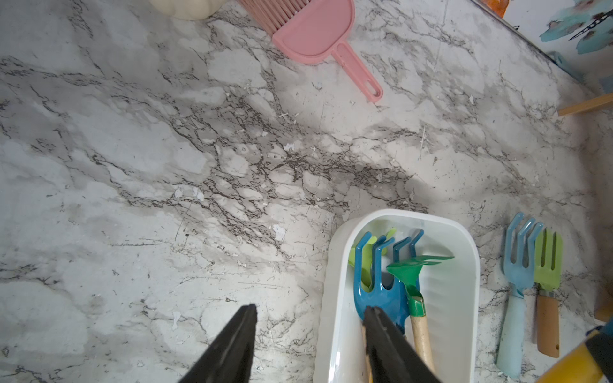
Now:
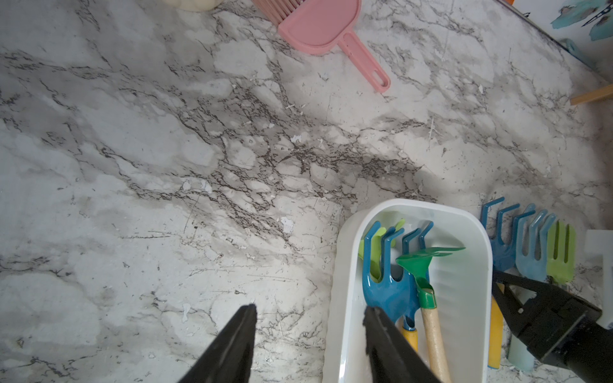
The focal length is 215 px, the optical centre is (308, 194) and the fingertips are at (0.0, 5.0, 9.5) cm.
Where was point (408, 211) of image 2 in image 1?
[399, 220]
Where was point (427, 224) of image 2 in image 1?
[418, 232]
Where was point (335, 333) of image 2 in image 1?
[326, 341]
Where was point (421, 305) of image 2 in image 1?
[411, 312]
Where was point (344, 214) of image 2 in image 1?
[336, 222]
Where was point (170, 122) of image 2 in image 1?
[163, 130]
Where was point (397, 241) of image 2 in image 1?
[388, 249]
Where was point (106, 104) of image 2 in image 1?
[98, 111]
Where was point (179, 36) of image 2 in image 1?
[173, 44]
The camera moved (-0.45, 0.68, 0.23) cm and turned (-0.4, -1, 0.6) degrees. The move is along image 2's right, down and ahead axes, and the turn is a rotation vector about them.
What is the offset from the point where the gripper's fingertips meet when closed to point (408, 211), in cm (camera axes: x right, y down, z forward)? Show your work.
In image 1: (399, 220)
Lens distortion: small
With the camera's turn undone = (399, 220) rotated by (0.4, 1, -0.6) degrees = (404, 218)
Shift in y = 218 - 211 = 7 px, too small to triangulate
Depth: about 22.7 cm
Right of the camera = (x - centre x) * depth / focal length = (408 - 308) * 22.7 / 215 = 10.6 cm
Down from the camera = (y - centre y) * depth / focal length = (211 - 194) * 22.7 / 215 = 1.8 cm
Offset = (right, down, depth) - fingertips = (10.6, 1.8, 22.7) - (0.0, 5.0, 9.5) = (10.6, -3.2, 13.2) cm
Between the fingers? no
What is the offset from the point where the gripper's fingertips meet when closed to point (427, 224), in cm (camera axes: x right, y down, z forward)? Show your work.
In image 1: (418, 232)
Lens distortion: small
With the camera's turn undone = (418, 232) rotated by (0.4, 1, -0.6) degrees = (423, 230)
Shift in y = 230 - 224 = 6 px, too small to triangulate
Depth: about 25.5 cm
Right of the camera: about 14.1 cm
Down from the camera: about 3.3 cm
Offset = (right, down, depth) - fingertips = (14.1, 3.3, 25.5) - (0.0, 5.0, 9.5) = (14.1, -1.7, 16.0) cm
Between the fingers? no
